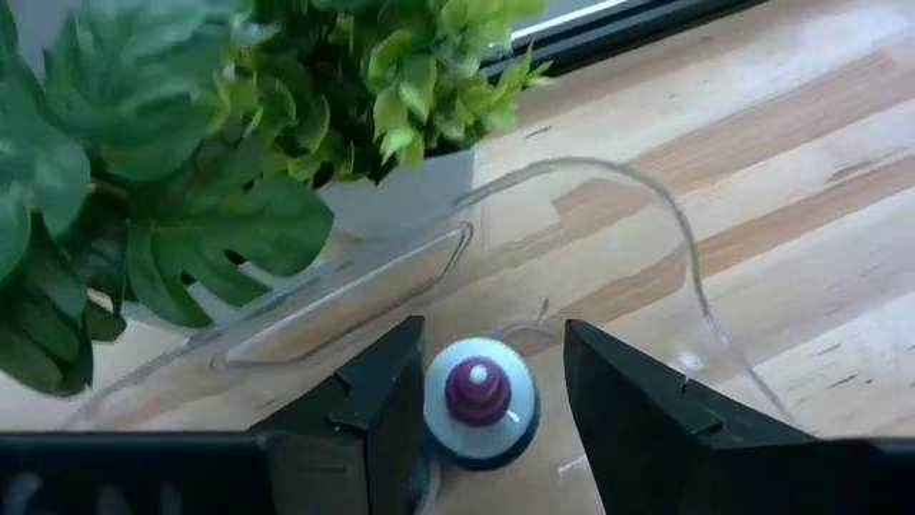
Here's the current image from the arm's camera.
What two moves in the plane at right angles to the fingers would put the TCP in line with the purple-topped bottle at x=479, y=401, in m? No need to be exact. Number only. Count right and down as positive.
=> [-0.01, 0.01]
